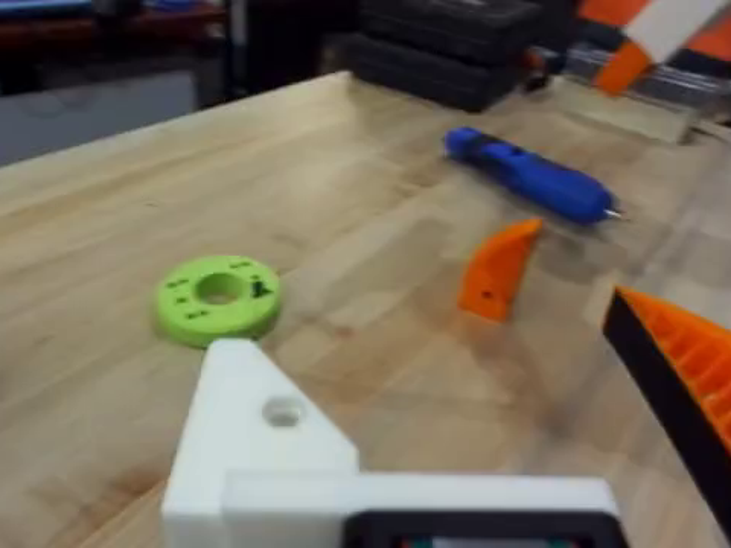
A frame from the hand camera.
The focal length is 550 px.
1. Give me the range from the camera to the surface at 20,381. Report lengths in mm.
Approx. 348 millimetres.
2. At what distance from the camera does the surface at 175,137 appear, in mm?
Approx. 649 millimetres.
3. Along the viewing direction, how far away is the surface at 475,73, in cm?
Approx. 76 centimetres.
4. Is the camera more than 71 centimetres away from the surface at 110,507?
No.
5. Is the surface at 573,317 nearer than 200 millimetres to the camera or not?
No.
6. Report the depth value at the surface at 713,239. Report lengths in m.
Approx. 0.58 metres.
